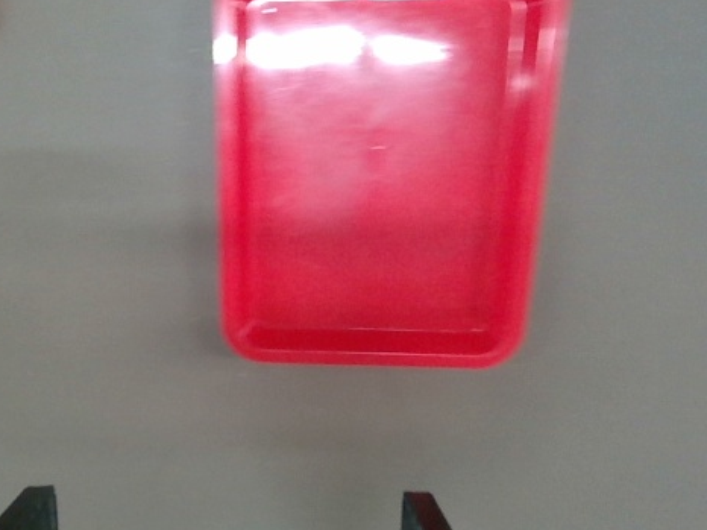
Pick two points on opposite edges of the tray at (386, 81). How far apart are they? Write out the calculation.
Real span ≈ 26.2 cm
Edges: (220, 159), (545, 159)
Span in the image = 545 - 220 = 325 px
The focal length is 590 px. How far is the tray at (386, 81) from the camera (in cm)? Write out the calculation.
Depth = focal length * real span / span in the image = 590 * 26.2 / 325 = 47.6 cm
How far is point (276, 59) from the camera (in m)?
0.482
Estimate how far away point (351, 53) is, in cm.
47.8
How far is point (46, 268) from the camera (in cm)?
54.8
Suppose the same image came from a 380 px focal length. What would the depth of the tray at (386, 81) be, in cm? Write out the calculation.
Depth = focal length * real span / span in the image = 380 * 26.2 / 325 = 30.6 cm
